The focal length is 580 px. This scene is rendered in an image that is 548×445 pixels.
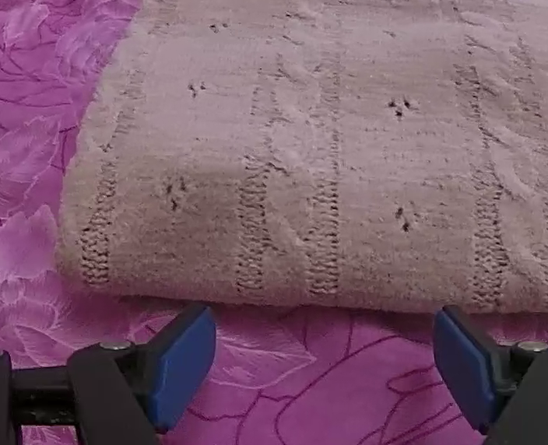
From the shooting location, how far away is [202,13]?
247mm

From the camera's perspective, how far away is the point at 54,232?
215 millimetres

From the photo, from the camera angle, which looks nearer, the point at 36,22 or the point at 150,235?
the point at 150,235

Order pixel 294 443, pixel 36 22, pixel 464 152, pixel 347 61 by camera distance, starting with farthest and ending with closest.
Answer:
pixel 36 22 > pixel 347 61 > pixel 464 152 > pixel 294 443

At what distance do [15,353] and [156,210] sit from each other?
0.252ft

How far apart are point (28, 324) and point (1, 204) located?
6.1cm

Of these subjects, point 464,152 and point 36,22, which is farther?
point 36,22

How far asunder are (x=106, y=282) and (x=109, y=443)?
11.0cm

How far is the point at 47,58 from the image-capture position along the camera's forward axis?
0.28m

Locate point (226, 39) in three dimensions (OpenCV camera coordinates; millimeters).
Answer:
(-21, -76, 234)

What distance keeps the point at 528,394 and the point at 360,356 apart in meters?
0.10

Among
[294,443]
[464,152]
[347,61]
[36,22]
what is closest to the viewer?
[294,443]

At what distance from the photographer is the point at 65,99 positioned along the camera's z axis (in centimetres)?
25.6

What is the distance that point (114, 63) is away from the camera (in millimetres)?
218

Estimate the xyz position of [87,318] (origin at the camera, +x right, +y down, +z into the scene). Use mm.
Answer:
(-65, 34, 195)

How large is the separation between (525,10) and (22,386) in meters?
0.24

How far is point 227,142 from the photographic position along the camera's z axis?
0.19 metres

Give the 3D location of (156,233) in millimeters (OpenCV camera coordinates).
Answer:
(-36, 4, 179)

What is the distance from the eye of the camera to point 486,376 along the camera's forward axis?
0.10m

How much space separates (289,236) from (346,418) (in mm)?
60

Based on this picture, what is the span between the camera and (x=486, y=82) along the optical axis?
208 millimetres

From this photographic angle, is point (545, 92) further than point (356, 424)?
Yes

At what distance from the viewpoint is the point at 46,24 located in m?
0.29
